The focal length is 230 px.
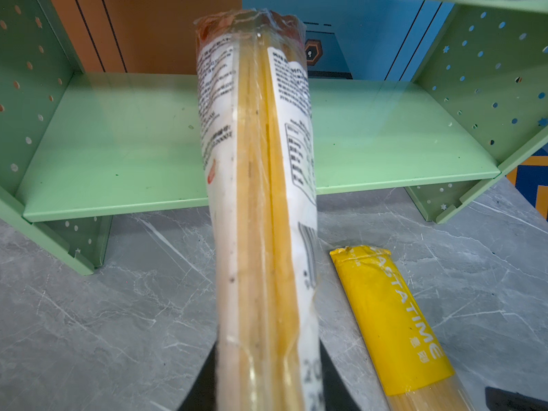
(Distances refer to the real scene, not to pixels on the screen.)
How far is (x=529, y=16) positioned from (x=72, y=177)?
48.3 cm

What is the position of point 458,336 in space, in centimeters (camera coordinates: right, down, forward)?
(22.9, 15.3, 29.7)

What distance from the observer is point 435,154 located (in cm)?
28.6

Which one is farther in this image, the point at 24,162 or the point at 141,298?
the point at 141,298

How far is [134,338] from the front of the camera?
9.55 inches

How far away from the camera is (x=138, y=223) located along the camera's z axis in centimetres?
31.3

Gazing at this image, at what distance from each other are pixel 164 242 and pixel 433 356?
1.084ft

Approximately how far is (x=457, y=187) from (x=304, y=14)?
0.359 m

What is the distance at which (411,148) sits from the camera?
0.936 feet

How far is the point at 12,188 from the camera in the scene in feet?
0.561

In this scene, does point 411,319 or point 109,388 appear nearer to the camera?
point 109,388

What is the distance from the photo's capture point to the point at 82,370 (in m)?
0.222

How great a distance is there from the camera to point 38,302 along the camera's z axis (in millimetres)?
246

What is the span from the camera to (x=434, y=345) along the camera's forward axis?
0.251m

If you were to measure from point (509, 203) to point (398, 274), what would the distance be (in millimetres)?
336

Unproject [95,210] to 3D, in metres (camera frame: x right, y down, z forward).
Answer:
(-0.143, 0.004, 0.181)

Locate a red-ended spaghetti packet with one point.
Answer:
(260, 178)

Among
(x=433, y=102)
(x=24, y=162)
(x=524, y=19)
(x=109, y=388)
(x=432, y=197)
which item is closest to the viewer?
(x=24, y=162)
